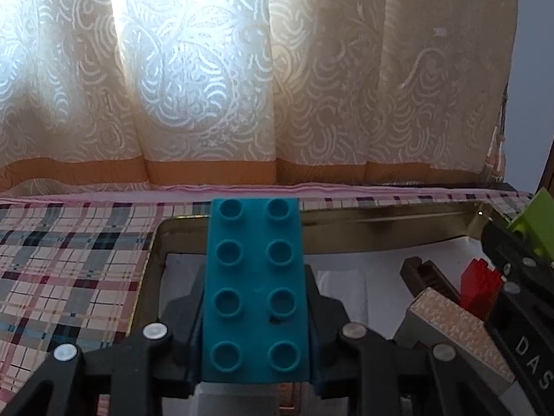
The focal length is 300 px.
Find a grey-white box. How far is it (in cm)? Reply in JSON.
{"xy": [235, 405], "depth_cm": 9.8}
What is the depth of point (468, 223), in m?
0.23
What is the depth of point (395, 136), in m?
0.32
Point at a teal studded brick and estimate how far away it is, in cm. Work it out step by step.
Pixel: (254, 288)
Edges: (204, 290), (305, 290)
Size in the image = 305 − 204 = 101 px
Real size ≈ 3.1 cm
Depth = focal length × real size / size in the image = 300 × 3.1 / 101 = 9.2 cm
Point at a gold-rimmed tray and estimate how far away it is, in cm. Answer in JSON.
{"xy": [387, 217], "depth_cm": 22.4}
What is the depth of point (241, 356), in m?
0.07
